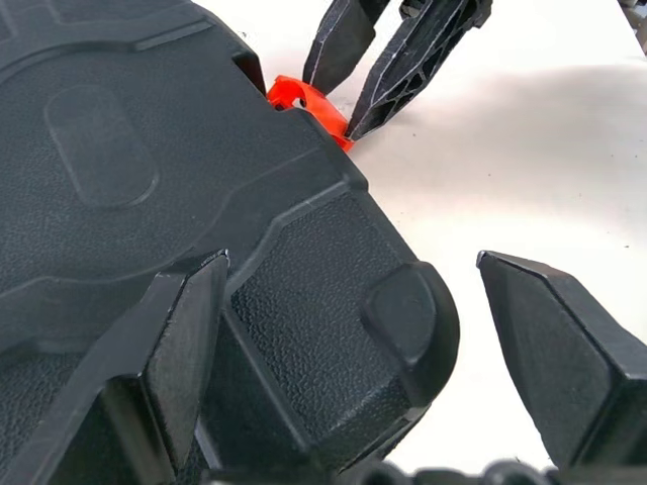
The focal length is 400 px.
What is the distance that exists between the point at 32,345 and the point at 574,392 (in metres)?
0.12

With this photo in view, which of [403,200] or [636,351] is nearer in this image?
[636,351]

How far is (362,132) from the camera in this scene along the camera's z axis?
178 millimetres

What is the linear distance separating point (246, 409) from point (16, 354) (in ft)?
0.18

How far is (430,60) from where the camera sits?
0.16m

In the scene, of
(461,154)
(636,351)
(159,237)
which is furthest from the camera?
(461,154)

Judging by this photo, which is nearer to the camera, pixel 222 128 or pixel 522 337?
pixel 522 337

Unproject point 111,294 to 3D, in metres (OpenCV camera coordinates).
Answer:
(-0.054, 0.012, 0.101)

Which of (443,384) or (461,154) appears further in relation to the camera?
(461,154)

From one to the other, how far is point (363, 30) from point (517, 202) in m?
0.10

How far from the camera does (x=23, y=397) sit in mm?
88

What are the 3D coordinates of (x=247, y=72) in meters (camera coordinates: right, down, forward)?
(-0.029, -0.066, 0.151)

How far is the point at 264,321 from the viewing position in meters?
0.10

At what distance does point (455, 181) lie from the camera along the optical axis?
193 mm

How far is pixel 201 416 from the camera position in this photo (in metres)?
0.10

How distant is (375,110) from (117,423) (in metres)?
0.15

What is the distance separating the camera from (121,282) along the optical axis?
10.3 centimetres

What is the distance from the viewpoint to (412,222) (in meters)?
0.18

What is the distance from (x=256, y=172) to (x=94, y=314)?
59 mm

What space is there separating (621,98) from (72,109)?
26.8 cm

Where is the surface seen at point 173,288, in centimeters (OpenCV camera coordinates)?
(-2.8, 0.8, 7.4)

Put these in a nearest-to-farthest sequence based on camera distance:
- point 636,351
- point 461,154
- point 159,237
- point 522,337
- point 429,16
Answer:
1. point 636,351
2. point 522,337
3. point 159,237
4. point 429,16
5. point 461,154

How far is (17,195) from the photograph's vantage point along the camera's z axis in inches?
4.42
